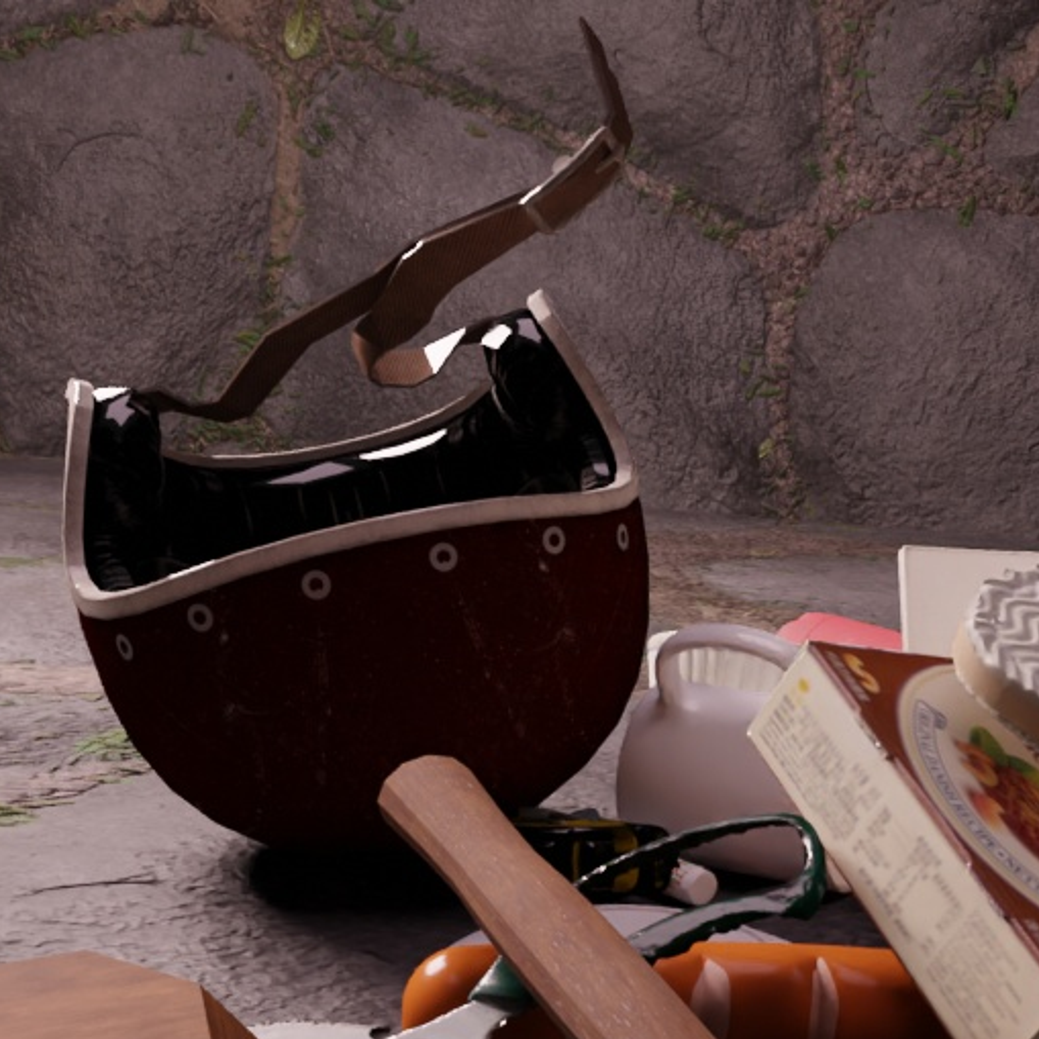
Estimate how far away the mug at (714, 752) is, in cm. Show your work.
Edges: (717, 622), (719, 873)
Actual span across the view ≈ 10.0 cm
Span in the image = √((719 - 717)² + (873 - 622)²) = 251 px
Focal length ≈ 1870 px
Depth = focal length · actual span / span in the image = 1870 · 10.0 / 251 = 74.5 cm
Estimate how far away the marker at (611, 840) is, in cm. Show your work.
Edges: (518, 827), (716, 877)
Actual span across the view ≈ 8.2 cm
Span in the image = √((716 - 518)² + (877 - 827)²) = 204 px
Depth = focal length · actual span / span in the image = 1870 · 8.2 / 204 = 75.2 cm
